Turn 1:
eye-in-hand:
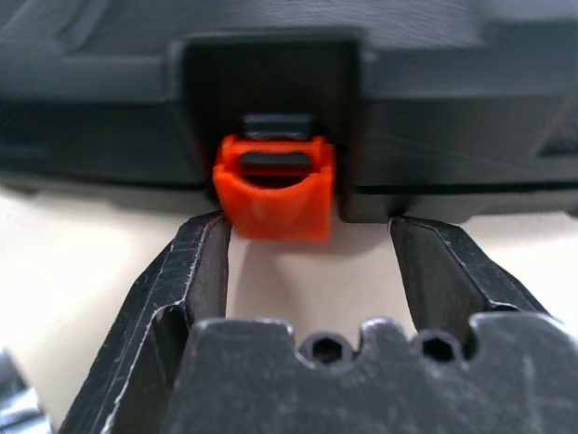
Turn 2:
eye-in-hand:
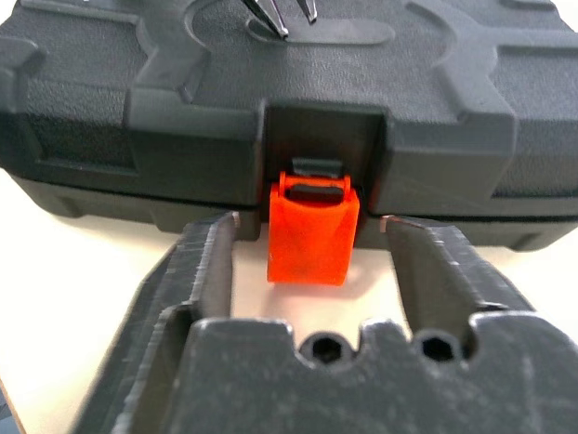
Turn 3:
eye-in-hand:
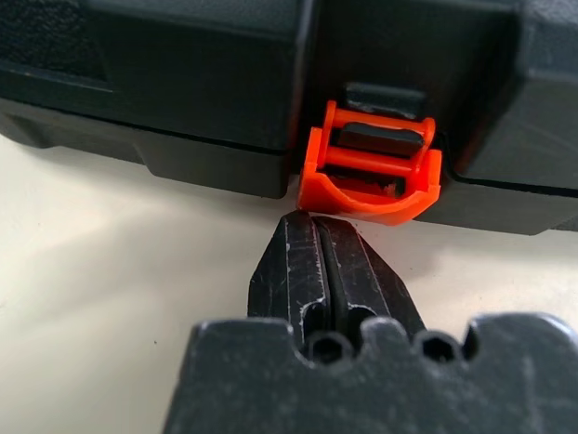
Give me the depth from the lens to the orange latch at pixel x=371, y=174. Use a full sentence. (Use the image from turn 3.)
The orange latch at pixel x=371, y=174 has a depth from the camera of 3.2 inches.
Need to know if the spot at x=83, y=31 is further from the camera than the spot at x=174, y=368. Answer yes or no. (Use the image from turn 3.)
no
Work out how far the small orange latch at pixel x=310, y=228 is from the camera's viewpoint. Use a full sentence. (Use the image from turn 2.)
The depth at the small orange latch at pixel x=310, y=228 is 4.6 inches.
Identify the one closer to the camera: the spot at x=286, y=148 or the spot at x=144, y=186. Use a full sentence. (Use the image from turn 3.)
The nearer to the camera, of the spot at x=286, y=148 and the spot at x=144, y=186, is the spot at x=286, y=148.
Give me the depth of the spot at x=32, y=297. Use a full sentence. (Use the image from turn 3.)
The picture puts the spot at x=32, y=297 at a depth of 3.9 inches.
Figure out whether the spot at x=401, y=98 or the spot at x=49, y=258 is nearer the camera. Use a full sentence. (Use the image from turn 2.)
Comparing the spot at x=49, y=258 with the spot at x=401, y=98, the nearer to the camera is the spot at x=401, y=98.
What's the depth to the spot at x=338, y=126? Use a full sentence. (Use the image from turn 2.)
Measured from the camera, the spot at x=338, y=126 is 4.1 inches away.
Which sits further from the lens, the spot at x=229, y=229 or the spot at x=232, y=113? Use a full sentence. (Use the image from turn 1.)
Of the pair the spot at x=232, y=113 and the spot at x=229, y=229, the one farther out is the spot at x=229, y=229.
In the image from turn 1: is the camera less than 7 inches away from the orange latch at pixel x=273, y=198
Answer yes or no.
yes
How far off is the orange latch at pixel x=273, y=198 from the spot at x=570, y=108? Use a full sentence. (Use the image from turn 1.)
The orange latch at pixel x=273, y=198 lies at a distance from the spot at x=570, y=108 of about 2.2 inches.
